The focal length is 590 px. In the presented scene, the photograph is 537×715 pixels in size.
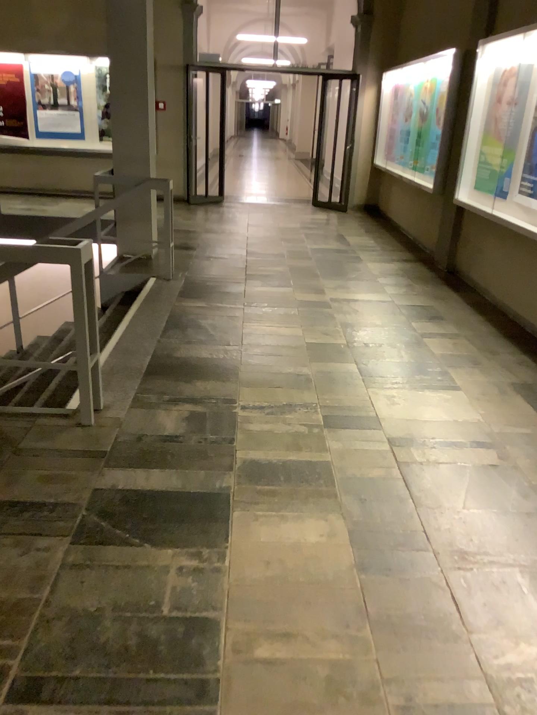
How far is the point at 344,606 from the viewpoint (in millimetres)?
1940

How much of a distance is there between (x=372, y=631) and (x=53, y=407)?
2.48 metres

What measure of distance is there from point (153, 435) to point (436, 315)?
2.91 metres

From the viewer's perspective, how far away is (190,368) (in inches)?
145

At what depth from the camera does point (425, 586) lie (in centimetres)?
204

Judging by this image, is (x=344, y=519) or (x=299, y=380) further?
(x=299, y=380)

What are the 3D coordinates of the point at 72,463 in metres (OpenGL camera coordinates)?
(-0.87, -0.51, -2.64)

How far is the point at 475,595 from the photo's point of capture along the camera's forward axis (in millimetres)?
2018

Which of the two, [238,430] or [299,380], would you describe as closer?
[238,430]

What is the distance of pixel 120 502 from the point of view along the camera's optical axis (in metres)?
2.41

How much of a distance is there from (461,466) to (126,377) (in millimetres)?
1943

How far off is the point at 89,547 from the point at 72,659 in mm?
493

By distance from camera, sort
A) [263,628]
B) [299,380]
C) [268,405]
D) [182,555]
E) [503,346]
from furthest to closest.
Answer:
[503,346] → [299,380] → [268,405] → [182,555] → [263,628]

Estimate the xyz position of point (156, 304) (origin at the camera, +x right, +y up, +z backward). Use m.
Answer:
(-0.91, 0.37, -4.87)

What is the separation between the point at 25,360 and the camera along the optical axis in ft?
15.0

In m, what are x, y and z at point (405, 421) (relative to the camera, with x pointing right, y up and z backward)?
(0.74, -0.39, -3.19)

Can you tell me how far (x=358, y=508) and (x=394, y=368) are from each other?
1.57 m

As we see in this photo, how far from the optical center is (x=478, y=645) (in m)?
1.82

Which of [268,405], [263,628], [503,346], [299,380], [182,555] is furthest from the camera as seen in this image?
[503,346]

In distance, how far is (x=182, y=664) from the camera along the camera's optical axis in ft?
5.62

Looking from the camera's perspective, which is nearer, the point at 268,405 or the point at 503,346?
the point at 268,405

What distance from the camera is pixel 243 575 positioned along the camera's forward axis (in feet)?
6.74

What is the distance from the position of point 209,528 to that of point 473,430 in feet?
5.21
